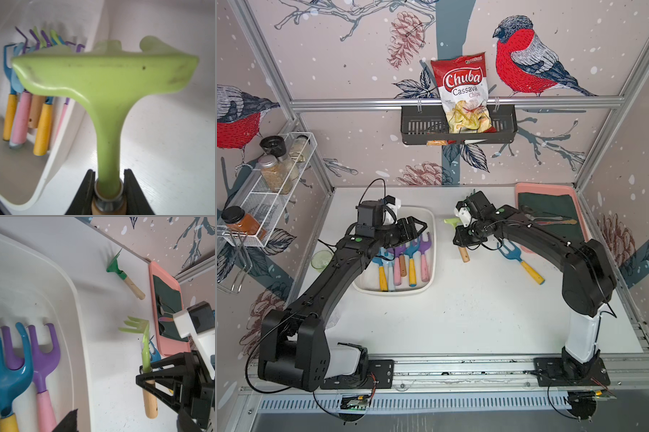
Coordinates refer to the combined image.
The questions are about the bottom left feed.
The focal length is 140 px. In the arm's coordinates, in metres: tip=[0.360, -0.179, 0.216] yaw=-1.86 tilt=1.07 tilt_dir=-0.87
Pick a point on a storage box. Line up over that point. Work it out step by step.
Storage box: pixel (78, 325)
Where the gripper would land: (43, 403)
Offset right in the image ≈ 0.014 m
Offset up in the image ≈ 0.104 m
Image right, in the arm's axes = (cos(yaw), sin(yaw)) = (cos(-1.86), sin(-1.86)) = (-0.285, -0.958)
Image up, in the arm's axes = (-sin(yaw), cos(yaw)) = (0.958, -0.285)
Move = offset right × image right + offset up × image up = 0.014 × (-0.285, -0.958) + 0.104 × (0.958, -0.285) = (0.096, -0.043) m
New position = tip + move = (0.360, -0.179) + (0.096, -0.043) = (0.456, -0.222) m
Length of the move = √(0.096² + (-0.043)²) = 0.105 m
Lined up to begin with (within 0.02 m)? 0.105 ≥ 0.02, so no
